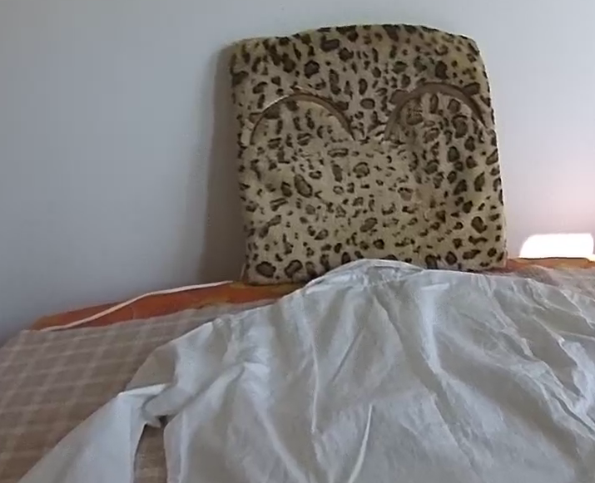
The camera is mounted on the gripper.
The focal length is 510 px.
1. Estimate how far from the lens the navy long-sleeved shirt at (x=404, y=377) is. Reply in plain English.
I don't see the navy long-sleeved shirt anywhere in the frame.
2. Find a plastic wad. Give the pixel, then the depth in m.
I'd need a view that shows the plastic wad, and this one doesn't.
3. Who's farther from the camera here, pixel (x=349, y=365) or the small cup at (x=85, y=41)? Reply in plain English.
I can't find the small cup in this picture.
